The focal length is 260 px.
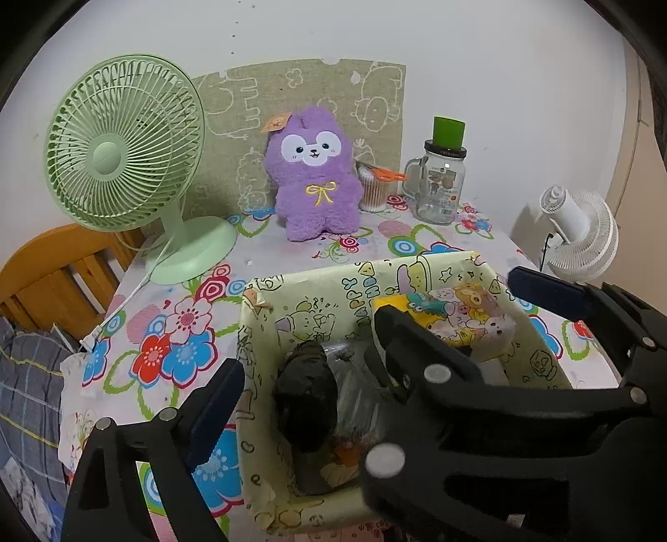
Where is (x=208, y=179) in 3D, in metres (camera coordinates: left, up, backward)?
(0.239, 0.209, -0.402)

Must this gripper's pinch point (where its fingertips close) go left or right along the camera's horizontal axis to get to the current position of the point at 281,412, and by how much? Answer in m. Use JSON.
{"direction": "left", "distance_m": 0.028}

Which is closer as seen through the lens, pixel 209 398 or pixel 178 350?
pixel 209 398

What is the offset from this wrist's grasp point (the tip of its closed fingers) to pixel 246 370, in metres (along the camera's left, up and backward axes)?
(0.048, -0.008, 0.003)

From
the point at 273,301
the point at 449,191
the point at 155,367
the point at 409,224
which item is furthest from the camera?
the point at 409,224

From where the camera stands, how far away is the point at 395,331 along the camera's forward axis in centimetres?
9.1

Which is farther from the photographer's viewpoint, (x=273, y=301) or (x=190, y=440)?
(x=273, y=301)

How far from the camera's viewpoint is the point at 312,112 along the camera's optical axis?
34.8 cm

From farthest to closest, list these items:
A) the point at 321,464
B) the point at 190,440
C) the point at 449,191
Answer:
the point at 449,191
the point at 321,464
the point at 190,440

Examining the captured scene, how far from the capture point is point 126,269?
1.372 feet

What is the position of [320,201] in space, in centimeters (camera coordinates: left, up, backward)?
(2.2, 12.8, -35.0)

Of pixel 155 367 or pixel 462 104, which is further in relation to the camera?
pixel 462 104

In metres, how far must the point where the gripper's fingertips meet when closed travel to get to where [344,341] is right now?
0.101

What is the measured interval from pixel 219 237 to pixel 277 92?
0.266 m

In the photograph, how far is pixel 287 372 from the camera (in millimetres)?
123

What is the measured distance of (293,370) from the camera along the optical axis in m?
0.124

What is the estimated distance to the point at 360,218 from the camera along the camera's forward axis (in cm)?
43.2

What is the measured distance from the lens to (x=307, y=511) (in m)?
0.076

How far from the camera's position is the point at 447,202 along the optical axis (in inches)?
14.96

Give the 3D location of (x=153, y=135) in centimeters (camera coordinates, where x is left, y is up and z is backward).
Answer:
(17.9, 15.3, -16.8)

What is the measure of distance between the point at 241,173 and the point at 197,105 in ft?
0.766

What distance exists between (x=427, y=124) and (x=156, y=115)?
46.7 cm

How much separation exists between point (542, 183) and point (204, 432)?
91.9 centimetres

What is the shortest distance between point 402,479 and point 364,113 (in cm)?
49.9

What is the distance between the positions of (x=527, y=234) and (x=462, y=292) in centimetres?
82.0

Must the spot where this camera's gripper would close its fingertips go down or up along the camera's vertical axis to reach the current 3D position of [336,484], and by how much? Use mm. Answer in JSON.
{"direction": "down", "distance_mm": 91}

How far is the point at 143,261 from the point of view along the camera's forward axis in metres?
0.367
